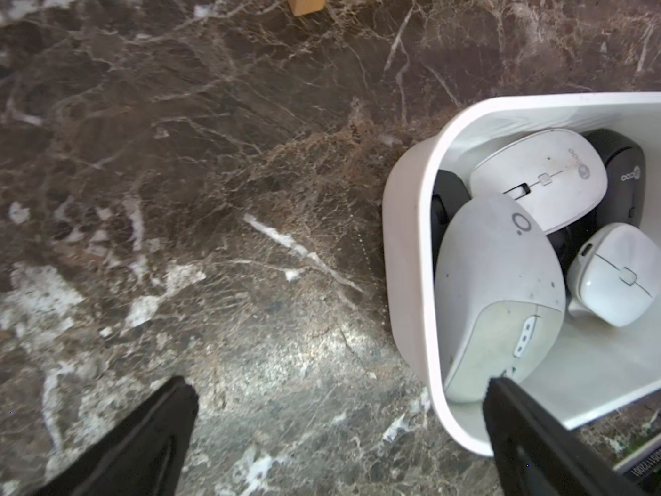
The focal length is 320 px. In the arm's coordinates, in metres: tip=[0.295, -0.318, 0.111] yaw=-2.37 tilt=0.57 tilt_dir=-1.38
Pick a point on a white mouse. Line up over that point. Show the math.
White mouse: at (615, 270)
Going straight down, the gripper lands at: (285, 306)
Error right in the picture: about 0.204 m
Error up in the picture: about 0.015 m
Picture right, in the arm's axes = (cos(yaw), sin(yaw)) = (cos(-2.37), sin(-2.37)) = (-0.717, -0.697)
Picture up, in the arm's axes = (-sin(yaw), cos(yaw)) = (0.697, -0.717)
Move = error right * picture right + error up * picture up = 0.204 * (-0.717, -0.697) + 0.015 * (0.697, -0.717) = (-0.136, -0.153) m
Target = tip + move = (0.295, -0.318) + (-0.136, -0.153) = (0.159, -0.471) m
Distance to move = sqrt((-0.136)^2 + (-0.153)^2) = 0.205 m
Lined up already (within 0.02 m)? 0.205 >= 0.02, so no
